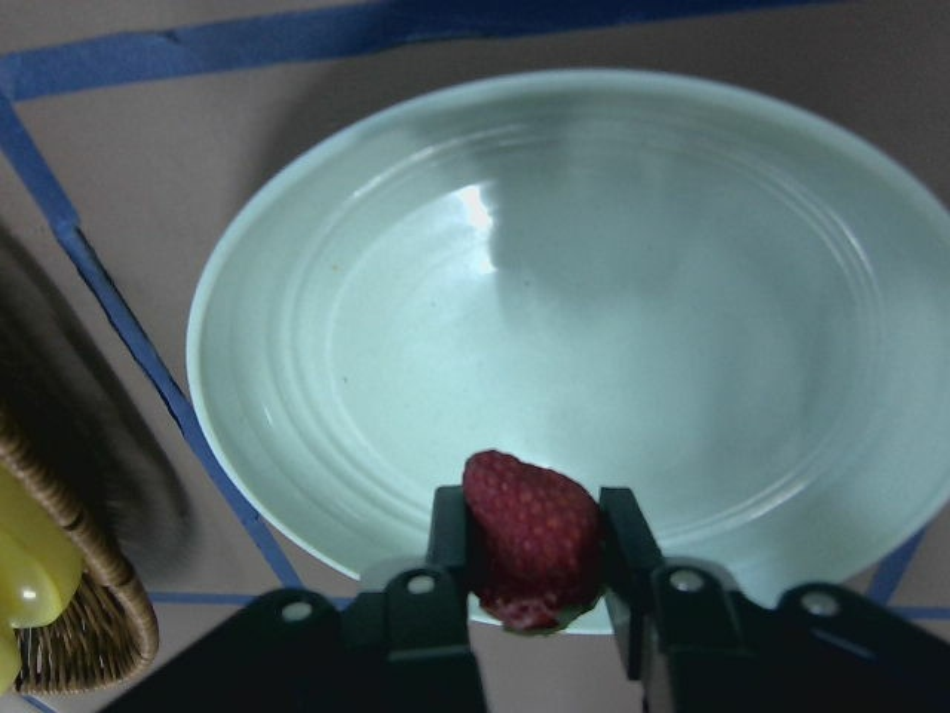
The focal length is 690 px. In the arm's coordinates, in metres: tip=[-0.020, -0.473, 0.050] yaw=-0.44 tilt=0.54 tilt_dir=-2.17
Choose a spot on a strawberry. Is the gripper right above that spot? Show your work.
Strawberry: at (536, 557)
Spot straight below the gripper: (545, 382)
Gap right in the image ≈ 0.001 m
Gap up in the image ≈ 0.022 m (measured in the arm's xy plane; from this camera angle, the point appears below the landing spot)
Image right, in the arm's axes = (cos(yaw), sin(yaw)) = (cos(-0.44), sin(-0.44)) = (0.905, -0.426)
Image up, in the arm's axes = (-sin(yaw), cos(yaw)) = (0.426, 0.905)
Move = gap right × image right + gap up × image up = 0.001 × (0.905, -0.426) + 0.022 × (0.426, 0.905) = (0.010, 0.019) m
Goal = tip + move = (-0.020, -0.473) + (0.010, 0.019) = (-0.010, -0.454) m
Distance to move = √(0.010² + 0.019²) = 0.021 m
Lined up (within 0.02 m)? 0.021 ≥ 0.02, so no
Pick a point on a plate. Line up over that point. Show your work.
Plate: at (664, 285)
Spot straight below the gripper: (545, 382)
Gap right in the image ≈ 0.028 m
Gap up in the image ≈ 0.035 m
Image right, in the arm's axes = (cos(yaw), sin(yaw)) = (cos(-0.44), sin(-0.44)) = (0.905, -0.426)
Image up, in the arm's axes = (-sin(yaw), cos(yaw)) = (0.426, 0.905)
Move = gap right × image right + gap up × image up = 0.028 × (0.905, -0.426) + 0.035 × (0.426, 0.905) = (0.040, 0.020) m
Goal = tip + move = (-0.020, -0.473) + (0.040, 0.020) = (0.020, -0.453) m
Distance to move = √(0.040² + 0.020²) = 0.045 m
Lined up already (within 0.02 m)? 0.045 ≥ 0.02, so no
